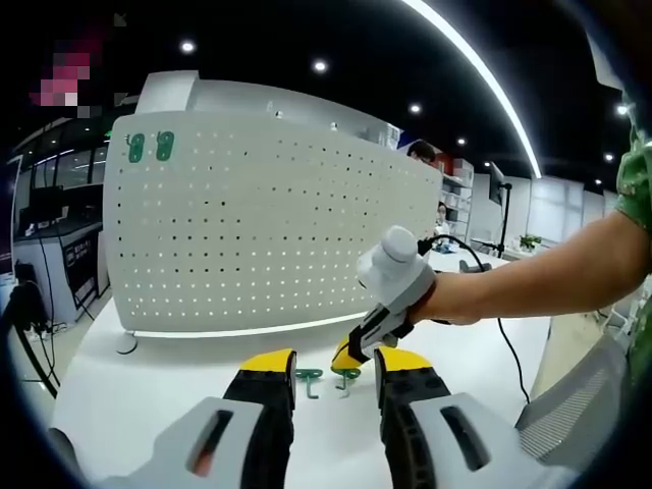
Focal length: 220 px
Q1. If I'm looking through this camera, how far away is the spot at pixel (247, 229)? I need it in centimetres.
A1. 31.1 cm

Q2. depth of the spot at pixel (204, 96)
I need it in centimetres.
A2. 188.3 cm

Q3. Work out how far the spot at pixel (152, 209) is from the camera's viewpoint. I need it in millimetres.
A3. 230 mm

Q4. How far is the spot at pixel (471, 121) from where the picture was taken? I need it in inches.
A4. 107.5 in

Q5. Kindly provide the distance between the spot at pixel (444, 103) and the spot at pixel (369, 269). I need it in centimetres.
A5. 373.8 cm

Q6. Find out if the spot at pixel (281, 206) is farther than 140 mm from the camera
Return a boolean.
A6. True

